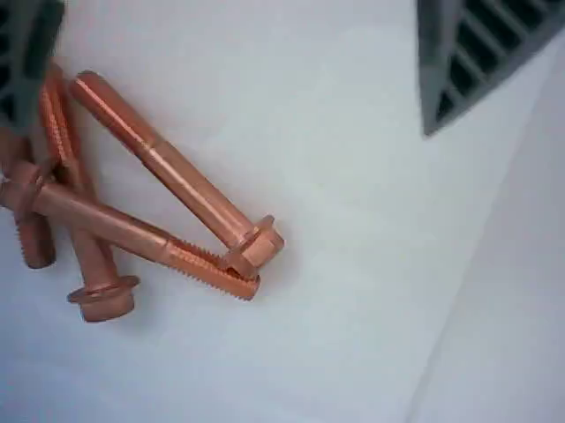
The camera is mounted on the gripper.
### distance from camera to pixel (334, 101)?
237mm

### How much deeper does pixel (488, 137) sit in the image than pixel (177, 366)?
35mm

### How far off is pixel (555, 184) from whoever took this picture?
257mm

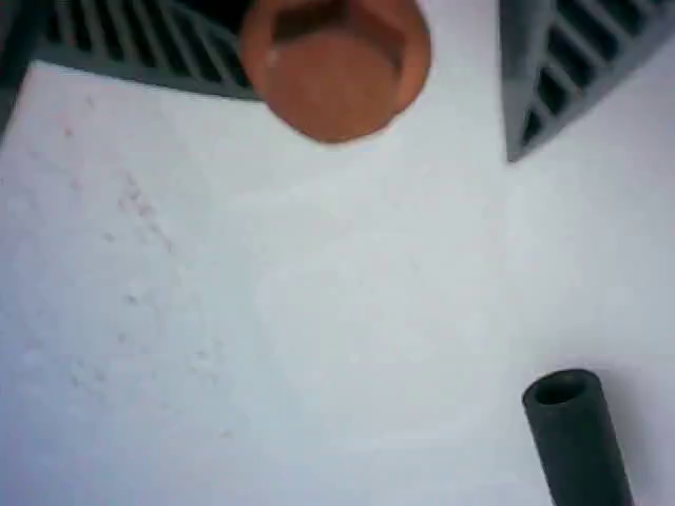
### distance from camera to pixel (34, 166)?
188mm

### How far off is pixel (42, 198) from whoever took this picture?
185mm

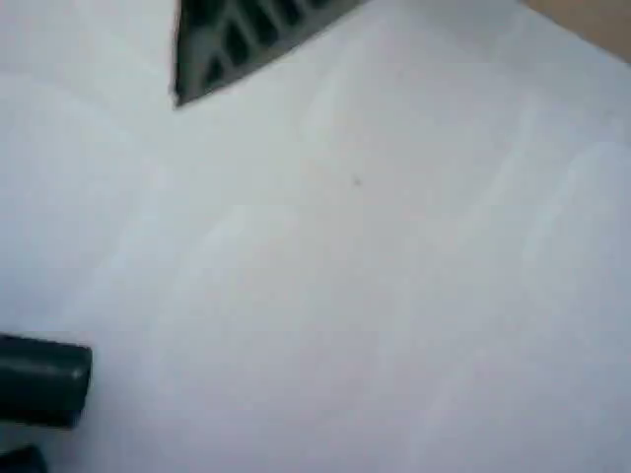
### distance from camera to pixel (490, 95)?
245mm

